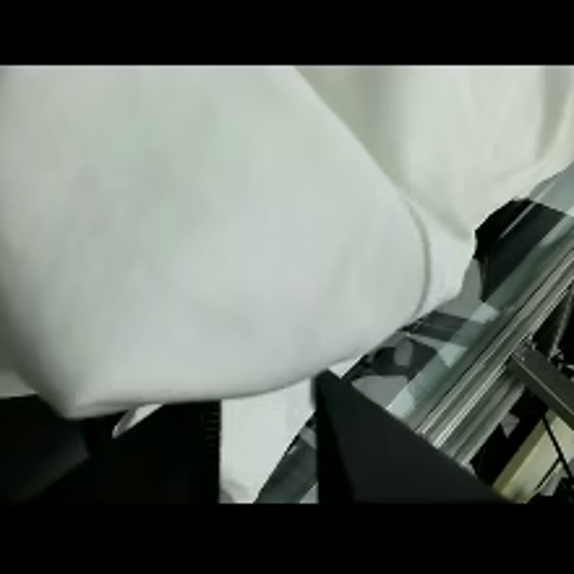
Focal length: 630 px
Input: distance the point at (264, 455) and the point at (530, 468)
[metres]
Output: Close to 0.672 metres.
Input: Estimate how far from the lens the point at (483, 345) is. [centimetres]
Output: Estimated at 57.9 centimetres.
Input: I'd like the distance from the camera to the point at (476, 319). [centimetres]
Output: It's about 51.7 centimetres away.
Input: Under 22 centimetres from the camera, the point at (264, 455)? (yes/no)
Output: No
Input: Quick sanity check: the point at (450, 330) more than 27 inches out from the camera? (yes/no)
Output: No
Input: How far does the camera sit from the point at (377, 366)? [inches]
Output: 17.3 inches from the camera.
